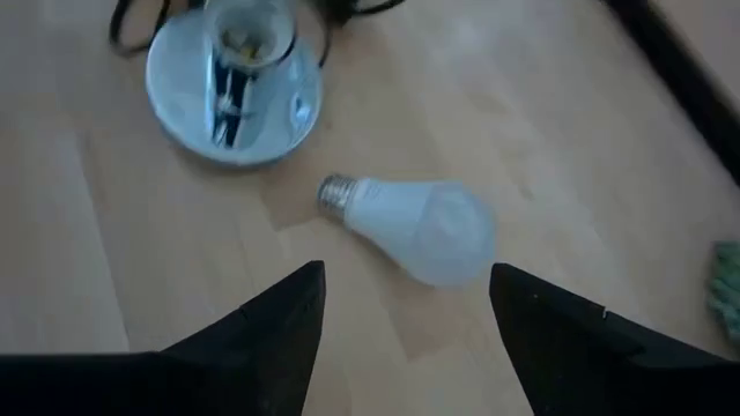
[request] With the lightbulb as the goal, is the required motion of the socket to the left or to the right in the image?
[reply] right
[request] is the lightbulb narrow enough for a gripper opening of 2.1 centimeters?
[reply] no
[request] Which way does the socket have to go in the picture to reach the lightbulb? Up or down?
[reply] down
